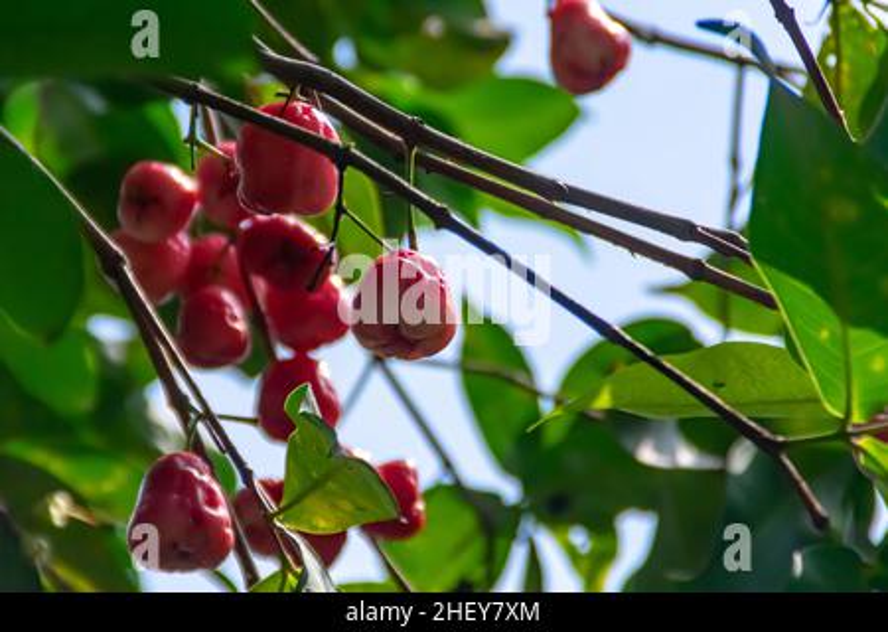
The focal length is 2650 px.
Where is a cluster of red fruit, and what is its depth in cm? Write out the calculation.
Pixel: (277, 295)
Opposite edges: (265, 109), (265, 552)
Size in pixels = 552 - 109 = 443 px
Physical size ≈ 16.7 cm
Distance from the camera = focal length * physical size / size in pixels = 2650 * 16.7 / 443 = 99.9 cm
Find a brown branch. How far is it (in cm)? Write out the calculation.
Pixel: (500, 257)
Opposite edges: (168, 79), (825, 518)
Size in pixels = sqrt((825 - 168)^2 + (518 - 79)^2) = 790 px
Physical size ≈ 24.7 cm
Distance from the camera = focal length * physical size / size in pixels = 2650 * 24.7 / 790 = 82.9 cm
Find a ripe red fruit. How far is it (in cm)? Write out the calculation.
Pixel: (182, 516)
Opposite edges: (174, 453), (190, 569)
Size in pixels = sqrt((190 - 174)^2 + (569 - 453)^2) = 117 px
Physical size ≈ 3.9 cm
Distance from the camera = focal length * physical size / size in pixels = 2650 * 3.9 / 117 = 88.3 cm
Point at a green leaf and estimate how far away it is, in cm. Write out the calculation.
Pixel: (723, 378)
Opposite edges: (602, 388), (810, 382)
Size in pixels = sqrt((810 - 602)^2 + (388 - 382)^2) = 208 px
Physical size ≈ 6.9 cm
Distance from the camera = focal length * physical size / size in pixels = 2650 * 6.9 / 208 = 87.9 cm
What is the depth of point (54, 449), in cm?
122.2
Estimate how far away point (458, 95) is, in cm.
136.1
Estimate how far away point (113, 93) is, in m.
1.184
